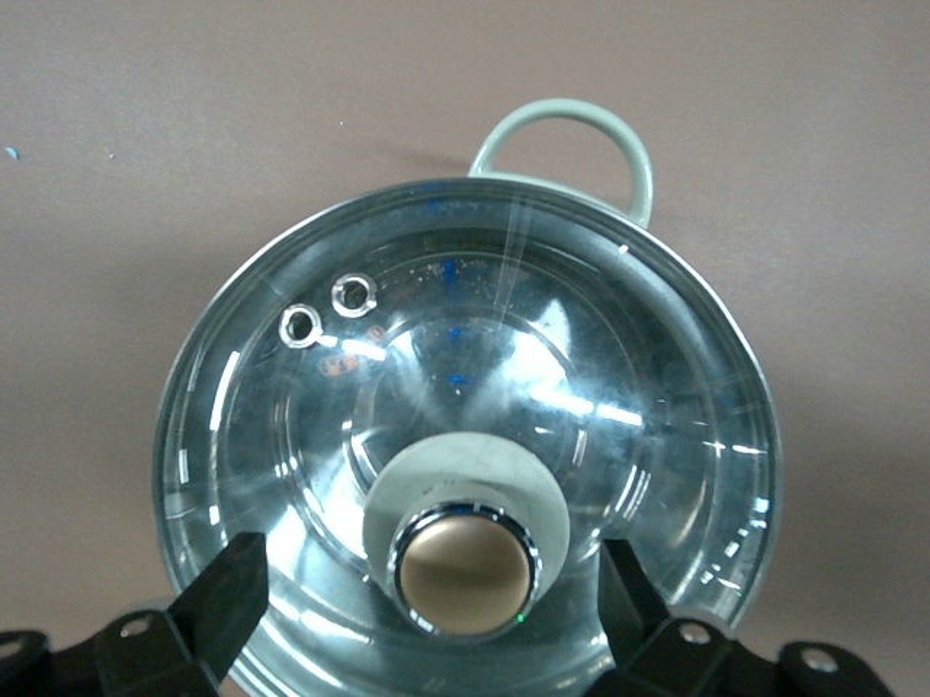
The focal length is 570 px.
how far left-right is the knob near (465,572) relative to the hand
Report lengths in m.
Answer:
Relative to the jaws, the side-to-side position of the knob near (465,572) is 0.009 m right.
